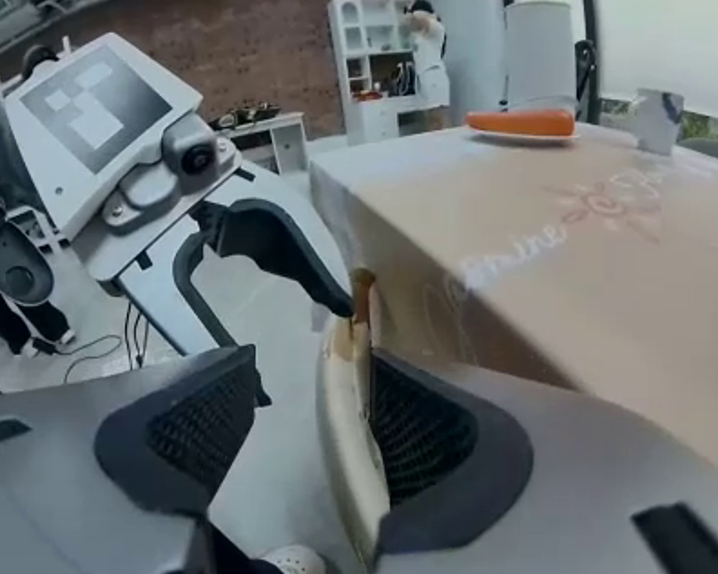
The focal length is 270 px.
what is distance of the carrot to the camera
Approximately 0.334 m.
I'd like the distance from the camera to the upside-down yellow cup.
No upside-down yellow cup in this image.
